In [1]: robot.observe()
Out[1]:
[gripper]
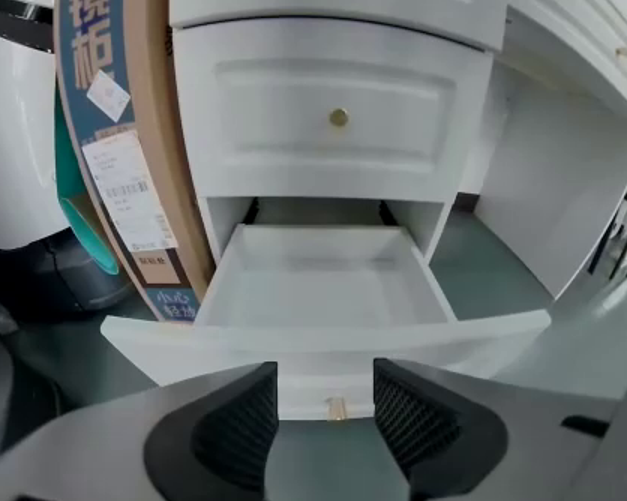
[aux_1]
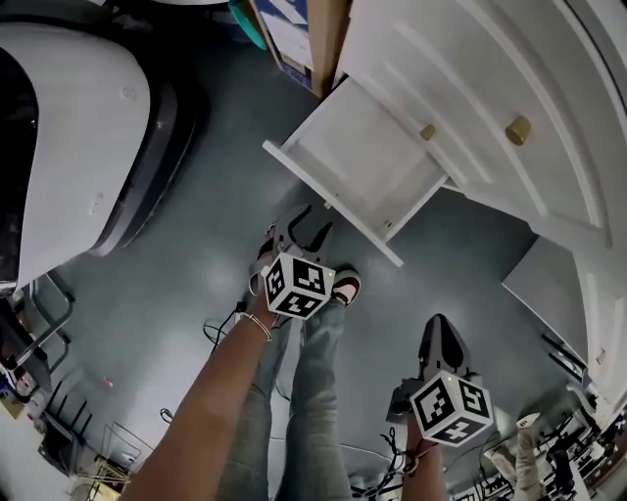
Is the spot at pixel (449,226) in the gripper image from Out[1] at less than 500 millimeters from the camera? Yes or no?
no
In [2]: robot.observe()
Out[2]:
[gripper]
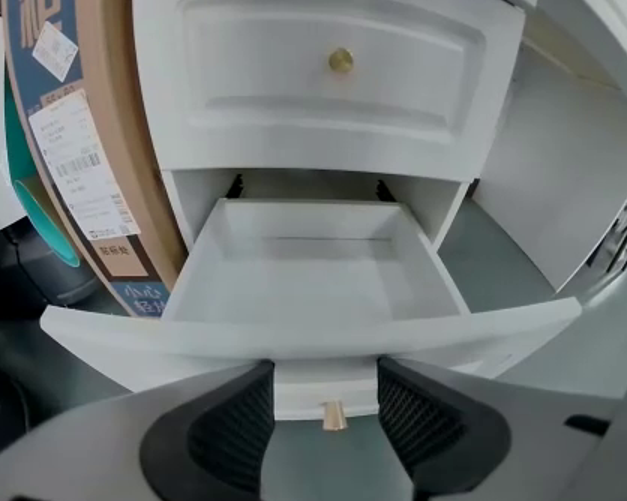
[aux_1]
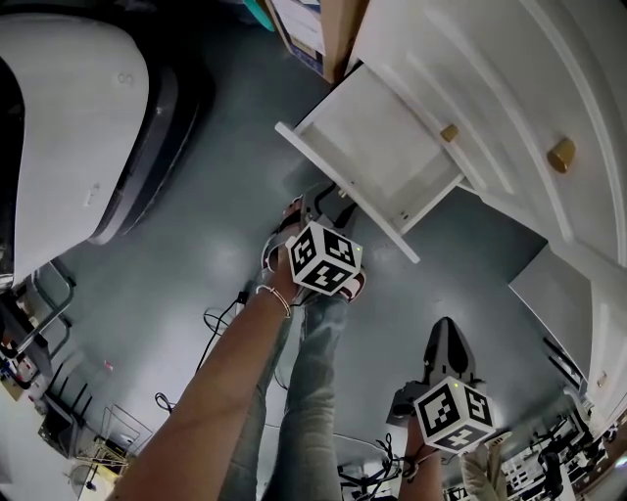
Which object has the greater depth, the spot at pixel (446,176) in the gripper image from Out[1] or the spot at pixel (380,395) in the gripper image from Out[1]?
the spot at pixel (446,176) in the gripper image from Out[1]
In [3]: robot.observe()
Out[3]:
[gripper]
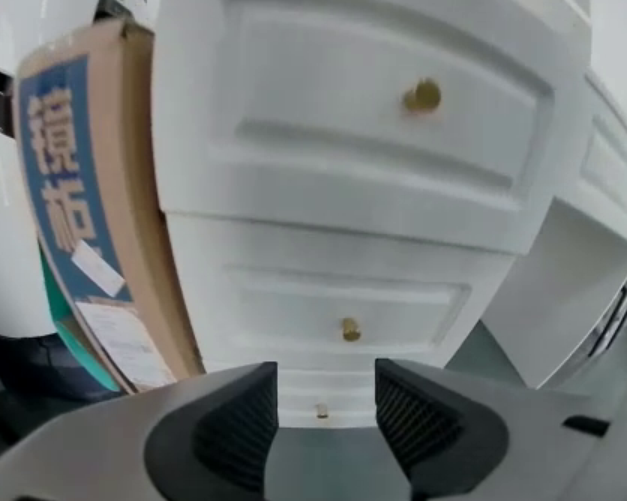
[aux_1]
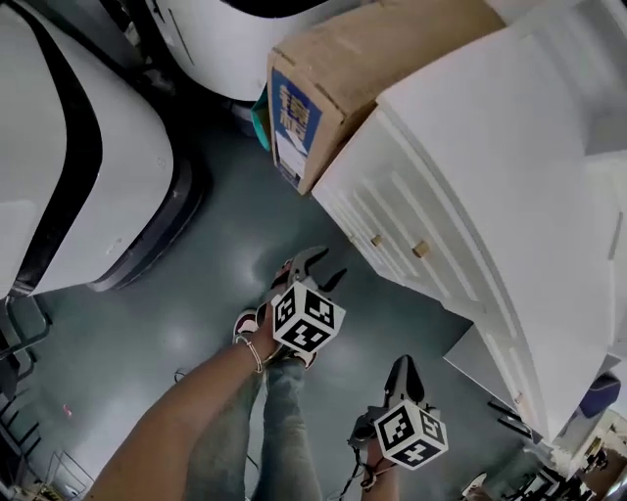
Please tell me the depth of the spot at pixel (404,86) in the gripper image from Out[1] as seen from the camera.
216 millimeters
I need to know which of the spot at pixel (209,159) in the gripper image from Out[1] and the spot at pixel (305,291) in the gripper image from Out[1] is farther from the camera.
the spot at pixel (305,291) in the gripper image from Out[1]
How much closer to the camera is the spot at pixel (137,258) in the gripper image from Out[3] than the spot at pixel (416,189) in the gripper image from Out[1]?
111 millimeters
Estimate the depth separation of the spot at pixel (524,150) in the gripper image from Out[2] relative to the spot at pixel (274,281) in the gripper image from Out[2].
298 millimeters
